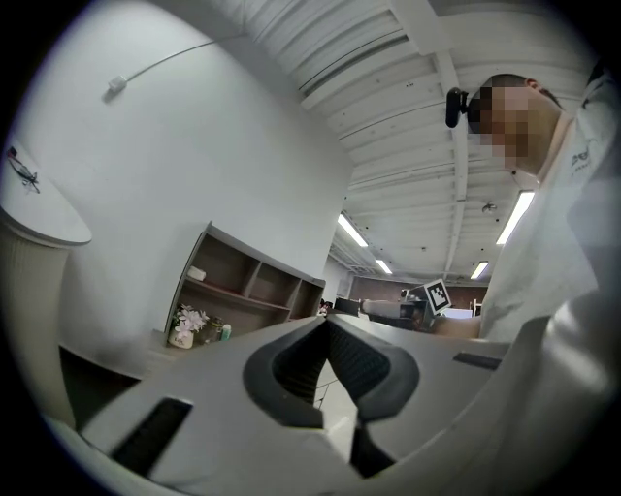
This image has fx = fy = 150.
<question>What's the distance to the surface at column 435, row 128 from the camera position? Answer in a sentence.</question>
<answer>The z-distance from the camera to the surface at column 435, row 128 is 39.6 inches.</answer>
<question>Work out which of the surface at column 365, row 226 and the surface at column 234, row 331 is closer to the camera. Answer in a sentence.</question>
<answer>Between the surface at column 365, row 226 and the surface at column 234, row 331, the one more in the foreground is the surface at column 234, row 331.</answer>
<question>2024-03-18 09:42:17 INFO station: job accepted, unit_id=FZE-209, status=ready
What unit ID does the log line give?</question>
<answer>The unit ID in the log line is FZE-209.</answer>
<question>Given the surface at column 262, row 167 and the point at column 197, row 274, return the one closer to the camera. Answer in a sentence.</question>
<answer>Out of the surface at column 262, row 167 and the point at column 197, row 274, closest to the camera is the point at column 197, row 274.</answer>
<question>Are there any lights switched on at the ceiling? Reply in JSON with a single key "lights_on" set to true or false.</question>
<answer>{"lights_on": true}</answer>
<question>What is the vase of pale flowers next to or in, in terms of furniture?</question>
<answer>The wooden shelf unit</answer>
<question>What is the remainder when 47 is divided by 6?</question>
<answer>5</answer>
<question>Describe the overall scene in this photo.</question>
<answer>A fisheye view looks past a gripper's black-padded fingers into a white-walled room with a beamed ceiling and strip lights. A person in a light top with a blurred face stands on the right, wearing a dark device on their head. On the left are a round white table and a brown shelf unit with flowers by it.</answer>
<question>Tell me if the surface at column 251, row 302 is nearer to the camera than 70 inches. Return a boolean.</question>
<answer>True</answer>
